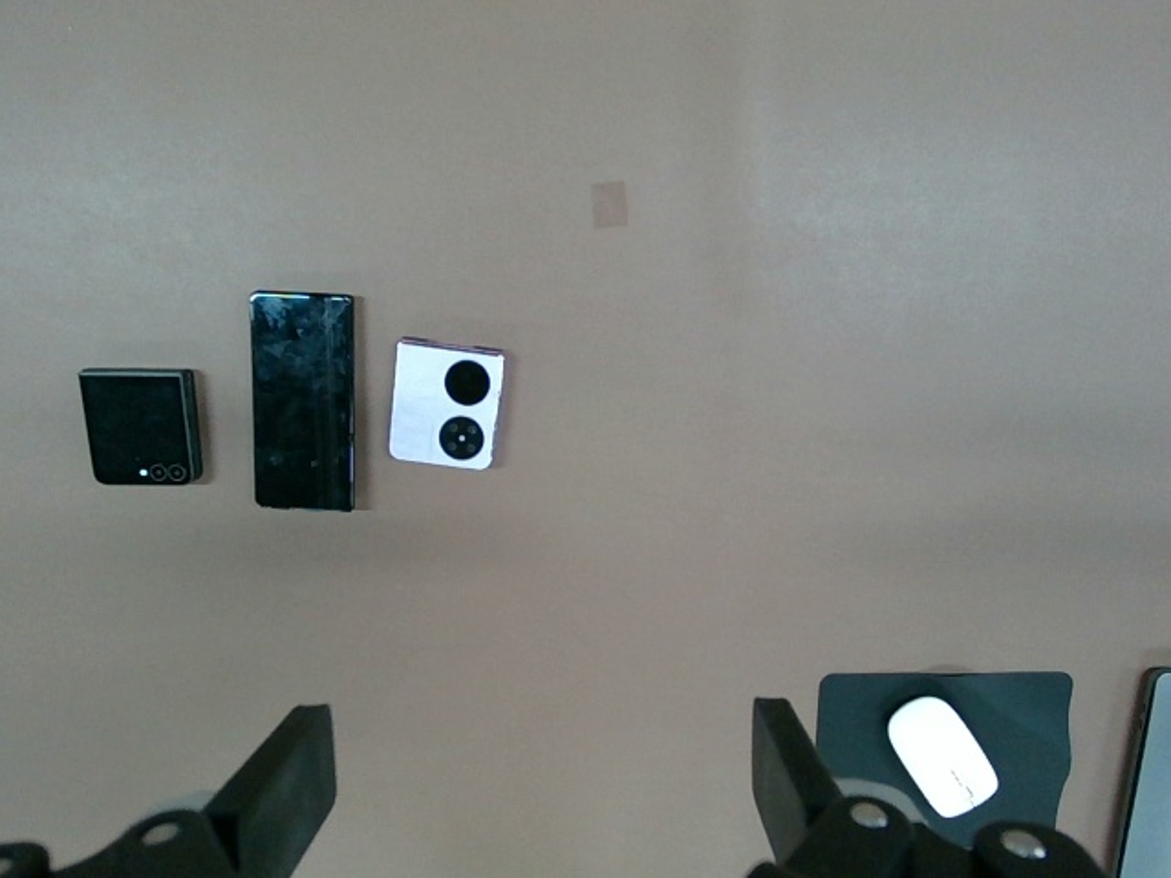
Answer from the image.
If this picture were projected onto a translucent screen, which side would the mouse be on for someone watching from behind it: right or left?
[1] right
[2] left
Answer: 2
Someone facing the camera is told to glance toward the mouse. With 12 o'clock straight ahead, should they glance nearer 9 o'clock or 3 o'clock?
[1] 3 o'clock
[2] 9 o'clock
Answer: 2
